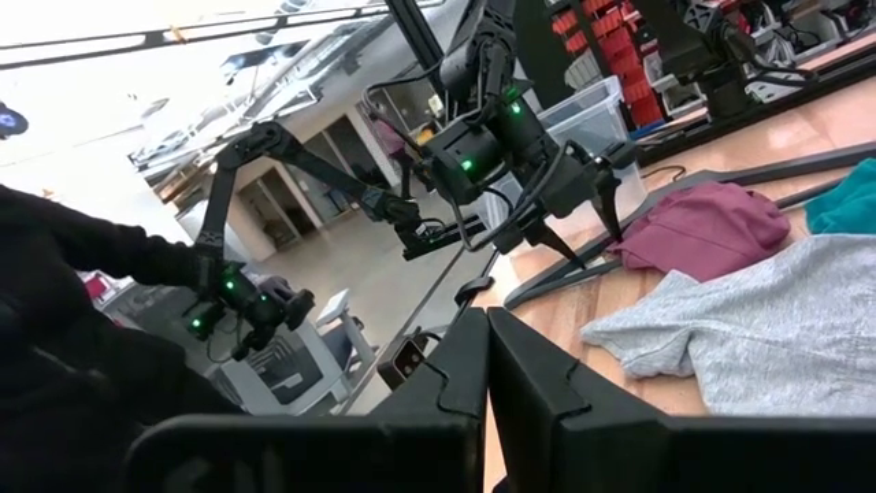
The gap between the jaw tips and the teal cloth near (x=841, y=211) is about 14.4 inches.
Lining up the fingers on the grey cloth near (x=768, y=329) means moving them 7.8 inches to the right and 3.5 inches down.
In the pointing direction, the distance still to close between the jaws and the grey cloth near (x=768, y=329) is 5.7 inches.
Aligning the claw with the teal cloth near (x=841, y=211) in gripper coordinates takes 11.4 inches to the right and 1.3 inches down.
